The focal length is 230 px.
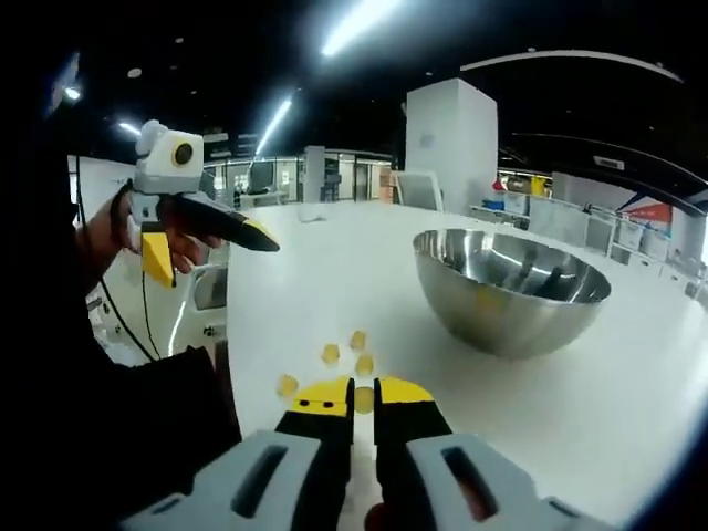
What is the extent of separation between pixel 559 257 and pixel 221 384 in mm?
443

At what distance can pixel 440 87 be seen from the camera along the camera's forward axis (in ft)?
8.011

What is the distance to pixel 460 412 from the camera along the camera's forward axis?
12.6cm

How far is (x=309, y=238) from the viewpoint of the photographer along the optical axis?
0.588 metres

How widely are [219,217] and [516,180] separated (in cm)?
270.4

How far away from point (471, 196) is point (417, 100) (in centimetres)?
172.7

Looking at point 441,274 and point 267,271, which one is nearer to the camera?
point 441,274

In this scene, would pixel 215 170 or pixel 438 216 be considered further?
pixel 215 170

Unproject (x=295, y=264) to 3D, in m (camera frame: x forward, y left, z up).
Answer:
(0.391, 0.119, 0.003)

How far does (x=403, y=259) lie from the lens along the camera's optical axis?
43.6 cm

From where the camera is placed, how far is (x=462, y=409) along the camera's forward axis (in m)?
0.128

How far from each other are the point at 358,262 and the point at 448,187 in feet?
9.344

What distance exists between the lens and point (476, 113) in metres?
2.501

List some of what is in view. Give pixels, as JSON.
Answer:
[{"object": "table", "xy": [620, 409]}]

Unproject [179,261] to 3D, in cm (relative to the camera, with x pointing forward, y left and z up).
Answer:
(20.1, 20.7, 0.6)

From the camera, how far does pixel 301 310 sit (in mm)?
252

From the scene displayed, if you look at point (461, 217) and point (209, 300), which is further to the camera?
point (461, 217)

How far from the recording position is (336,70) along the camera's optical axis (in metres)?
2.522
